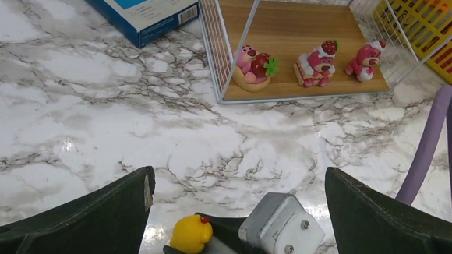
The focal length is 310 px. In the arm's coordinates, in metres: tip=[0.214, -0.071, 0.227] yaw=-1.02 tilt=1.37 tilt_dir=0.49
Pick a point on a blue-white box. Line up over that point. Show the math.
Blue-white box: at (146, 4)
Where the gripper would land: (191, 243)
Offset right in the picture: about -0.095 m
Offset up in the picture: about 0.305 m
Picture right, in the arm's axes = (cos(yaw), sin(yaw)) = (cos(-1.02), sin(-1.02)) = (0.523, -0.852)
Picture up, in the arm's axes = (-sin(yaw), cos(yaw)) = (0.852, 0.523)
Move = offset right * picture right + offset up * picture up = -0.095 * (0.523, -0.852) + 0.305 * (0.852, 0.523) = (0.210, 0.240) m
New position = tip + move = (0.214, -0.071) + (0.210, 0.240) = (0.424, 0.169) m
Distance to move = sqrt(0.210^2 + 0.240^2) = 0.319 m
Lined up before the move (within 0.02 m)? 0.319 >= 0.02, so no
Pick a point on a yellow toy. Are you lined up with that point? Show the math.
Yellow toy: at (192, 231)
Where the gripper would land: (191, 243)
Offset right in the picture: about -0.004 m
Offset up in the picture: about 0.003 m
Picture right, in the arm's axes = (cos(yaw), sin(yaw)) = (cos(-1.02), sin(-1.02)) = (0.523, -0.852)
Picture up, in the arm's axes = (-sin(yaw), cos(yaw)) = (0.852, 0.523)
Move = offset right * picture right + offset up * picture up = -0.004 * (0.523, -0.852) + 0.003 * (0.852, 0.523) = (0.000, 0.005) m
New position = tip + move = (0.214, -0.071) + (0.000, 0.005) = (0.214, -0.066) m
Distance to move = sqrt(0.000^2 + 0.005^2) = 0.005 m
Lined up (within 0.02 m)? 0.005 < 0.02, so yes
